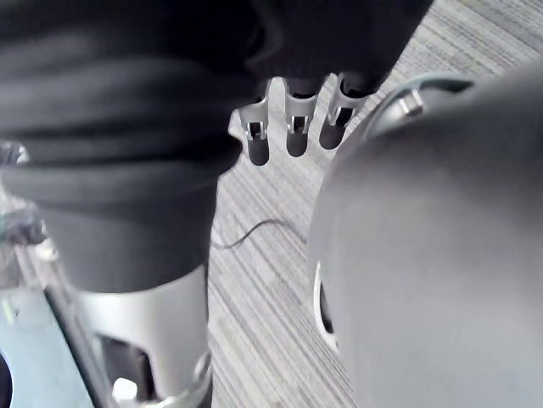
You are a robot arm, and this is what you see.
Tell me if the point at (522, 196) is beyond 6.6 centimetres from the camera.
Yes
Of the two, the point at (518, 349) and the point at (388, 145), which is closest to the camera?
The point at (518, 349)
What's the 3D distance the point at (125, 231) to the point at (388, 145)?
Approximately 13.5 centimetres
Estimate depth: the point at (125, 231).
Approximately 4.6 centimetres
